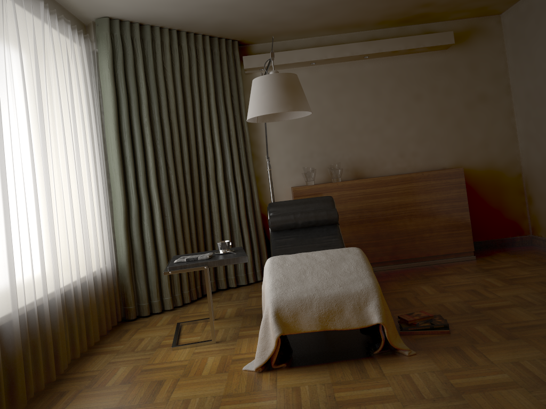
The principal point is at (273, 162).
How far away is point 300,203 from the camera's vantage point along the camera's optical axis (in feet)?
13.2

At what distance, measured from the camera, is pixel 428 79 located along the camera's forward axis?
505 cm

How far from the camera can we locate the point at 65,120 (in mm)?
3177

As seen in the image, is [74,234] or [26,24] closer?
[26,24]

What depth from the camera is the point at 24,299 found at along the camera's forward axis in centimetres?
241

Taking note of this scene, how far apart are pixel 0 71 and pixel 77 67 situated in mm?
992

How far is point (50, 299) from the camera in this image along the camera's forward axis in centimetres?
268

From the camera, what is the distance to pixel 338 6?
4.22 meters

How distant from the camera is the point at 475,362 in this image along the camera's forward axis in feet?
7.46

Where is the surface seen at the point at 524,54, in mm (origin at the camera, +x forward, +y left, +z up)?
(4696, -2512, 1079)

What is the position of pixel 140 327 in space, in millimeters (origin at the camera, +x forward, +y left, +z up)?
(3557, 1001, -1253)

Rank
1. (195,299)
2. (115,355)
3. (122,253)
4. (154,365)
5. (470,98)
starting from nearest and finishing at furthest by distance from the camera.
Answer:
1. (154,365)
2. (115,355)
3. (122,253)
4. (195,299)
5. (470,98)

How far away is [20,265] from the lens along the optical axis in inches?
95.1

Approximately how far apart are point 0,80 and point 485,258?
14.0 ft

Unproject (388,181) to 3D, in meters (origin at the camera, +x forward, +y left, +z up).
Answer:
(4.58, -1.12, -0.19)

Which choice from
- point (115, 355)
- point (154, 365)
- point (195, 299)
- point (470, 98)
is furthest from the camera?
point (470, 98)

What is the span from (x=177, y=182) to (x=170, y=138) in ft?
1.29

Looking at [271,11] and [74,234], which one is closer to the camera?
[74,234]

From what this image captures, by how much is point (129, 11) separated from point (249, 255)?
246cm

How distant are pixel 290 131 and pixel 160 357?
2.80 metres

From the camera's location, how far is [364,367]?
237cm

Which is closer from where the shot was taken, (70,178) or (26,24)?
(26,24)

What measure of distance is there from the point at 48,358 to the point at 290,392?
136cm
